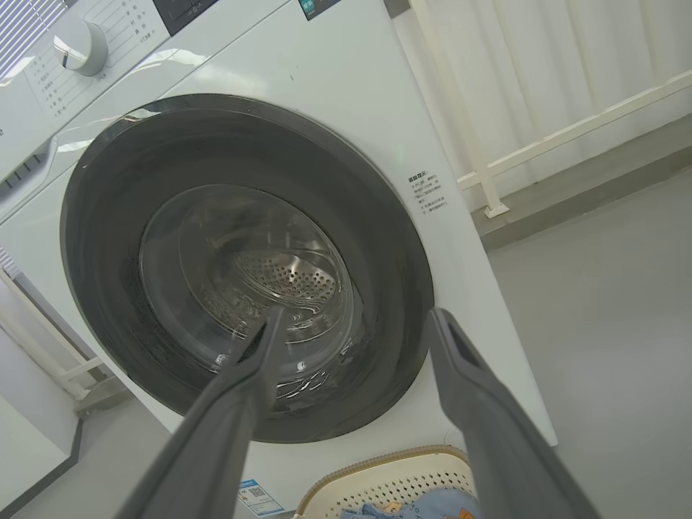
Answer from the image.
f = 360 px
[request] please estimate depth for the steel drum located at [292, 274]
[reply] I'd say 51.2 cm.
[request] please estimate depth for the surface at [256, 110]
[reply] I'd say 33.1 cm.
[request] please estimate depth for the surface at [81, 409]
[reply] I'd say 138.9 cm.
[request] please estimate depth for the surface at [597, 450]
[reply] I'd say 51.4 cm.
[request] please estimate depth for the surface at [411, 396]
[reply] I'd say 51.0 cm.
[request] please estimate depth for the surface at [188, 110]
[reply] I'd say 33.3 cm.
